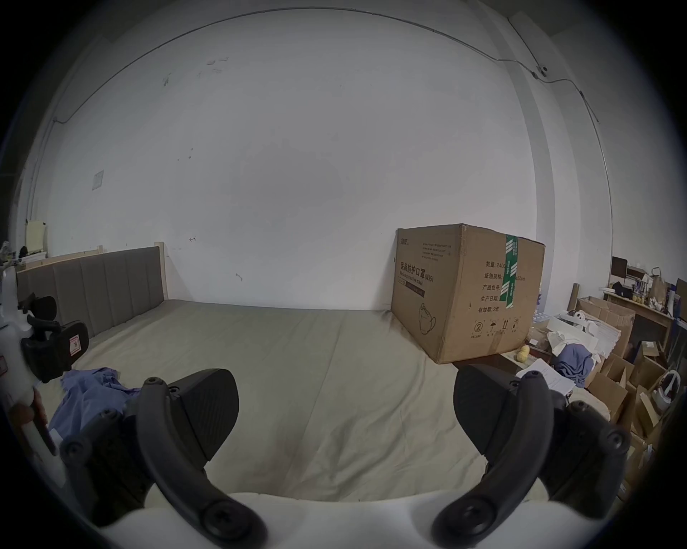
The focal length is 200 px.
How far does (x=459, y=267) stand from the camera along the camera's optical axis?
58.5 centimetres

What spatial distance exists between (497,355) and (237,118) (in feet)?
6.25

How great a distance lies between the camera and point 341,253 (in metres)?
1.16

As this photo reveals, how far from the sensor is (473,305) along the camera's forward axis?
2.006ft

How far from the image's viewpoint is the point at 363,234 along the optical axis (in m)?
1.15

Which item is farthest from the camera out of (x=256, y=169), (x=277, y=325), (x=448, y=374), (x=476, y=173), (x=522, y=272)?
(x=476, y=173)

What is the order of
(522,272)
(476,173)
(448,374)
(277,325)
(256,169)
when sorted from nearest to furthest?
(448,374) → (522,272) → (277,325) → (256,169) → (476,173)

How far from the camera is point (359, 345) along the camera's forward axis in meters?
0.77

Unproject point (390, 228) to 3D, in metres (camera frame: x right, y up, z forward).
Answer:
(0.282, 0.274, 1.161)

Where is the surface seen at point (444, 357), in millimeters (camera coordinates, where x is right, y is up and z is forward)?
(370, -300, 644)

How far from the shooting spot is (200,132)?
0.91 m

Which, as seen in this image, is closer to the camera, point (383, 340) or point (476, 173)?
point (383, 340)

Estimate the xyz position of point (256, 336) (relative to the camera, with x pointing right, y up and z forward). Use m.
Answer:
(-0.356, -0.254, 0.762)

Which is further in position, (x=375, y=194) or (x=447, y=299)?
(x=375, y=194)

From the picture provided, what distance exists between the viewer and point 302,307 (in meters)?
1.20

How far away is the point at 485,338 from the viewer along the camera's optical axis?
25.38 inches

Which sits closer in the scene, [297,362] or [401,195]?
[297,362]

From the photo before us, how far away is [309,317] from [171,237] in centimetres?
106.2

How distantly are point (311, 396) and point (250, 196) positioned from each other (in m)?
1.06

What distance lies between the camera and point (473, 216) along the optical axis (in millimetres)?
1191

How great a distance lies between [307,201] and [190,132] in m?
1.02

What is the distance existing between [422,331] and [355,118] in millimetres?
1245

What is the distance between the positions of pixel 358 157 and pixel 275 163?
0.49m
